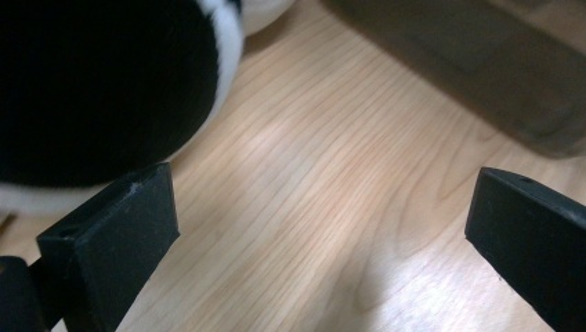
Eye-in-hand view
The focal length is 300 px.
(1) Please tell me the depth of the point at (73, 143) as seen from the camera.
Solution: 80 mm
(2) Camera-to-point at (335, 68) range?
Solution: 183 mm
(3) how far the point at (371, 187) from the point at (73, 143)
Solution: 116 mm
